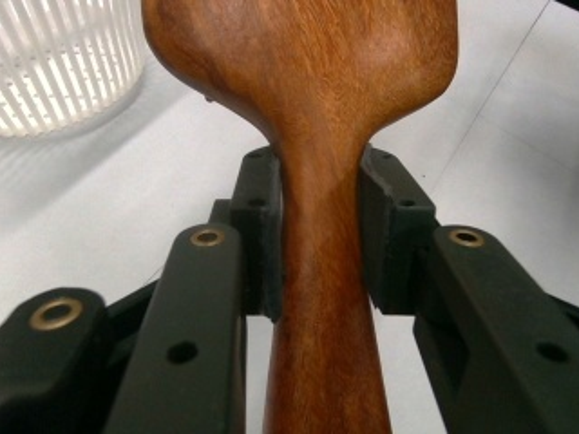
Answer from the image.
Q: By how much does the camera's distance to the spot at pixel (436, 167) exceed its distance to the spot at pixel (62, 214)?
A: 2.5in
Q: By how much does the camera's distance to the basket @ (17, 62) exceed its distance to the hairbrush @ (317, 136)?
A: 3.6in
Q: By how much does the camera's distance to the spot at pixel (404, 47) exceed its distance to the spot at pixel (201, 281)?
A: 1.6in
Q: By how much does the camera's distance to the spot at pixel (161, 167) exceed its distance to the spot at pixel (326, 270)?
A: 5.7in
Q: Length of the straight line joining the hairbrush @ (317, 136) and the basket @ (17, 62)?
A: 6.6in
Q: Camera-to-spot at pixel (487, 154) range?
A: 11.1in
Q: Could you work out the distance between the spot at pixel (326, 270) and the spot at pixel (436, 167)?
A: 8.3in
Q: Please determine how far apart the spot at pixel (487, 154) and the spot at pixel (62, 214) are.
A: 10.8in
